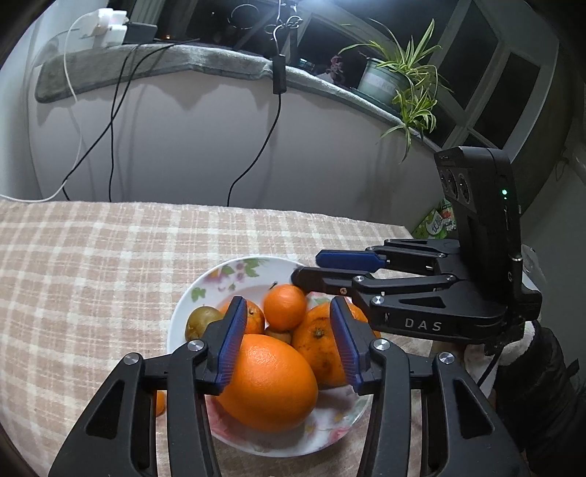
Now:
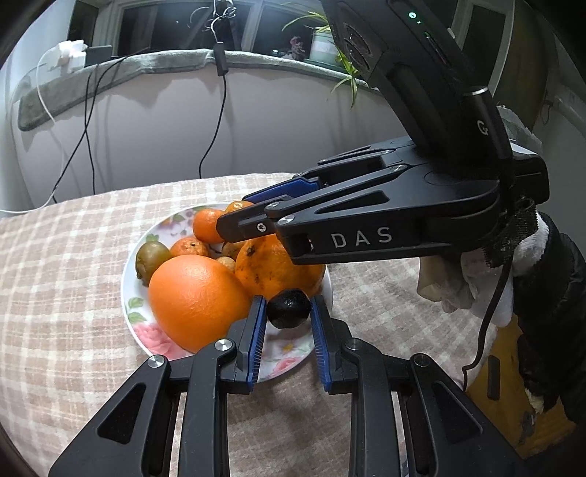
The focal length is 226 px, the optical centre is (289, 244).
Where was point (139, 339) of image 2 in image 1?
hidden
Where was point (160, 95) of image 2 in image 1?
[204, 99]
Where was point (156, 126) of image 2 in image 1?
[192, 132]
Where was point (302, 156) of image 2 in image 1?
[333, 190]
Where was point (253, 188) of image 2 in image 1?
[294, 231]
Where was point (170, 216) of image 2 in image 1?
[218, 266]
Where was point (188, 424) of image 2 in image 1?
on the gripper
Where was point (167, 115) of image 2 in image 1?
[206, 122]
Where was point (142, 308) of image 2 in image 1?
hidden
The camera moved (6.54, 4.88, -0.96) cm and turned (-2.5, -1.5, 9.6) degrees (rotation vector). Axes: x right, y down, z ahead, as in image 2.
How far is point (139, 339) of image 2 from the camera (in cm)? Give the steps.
Same point in image 1: hidden, so can't triangulate
Estimated depth ≈ 11.9 cm
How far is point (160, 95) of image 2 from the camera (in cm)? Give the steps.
Same point in image 1: (204, 99)
Lens distortion: too large to triangulate
Estimated depth ≈ 29.6 cm
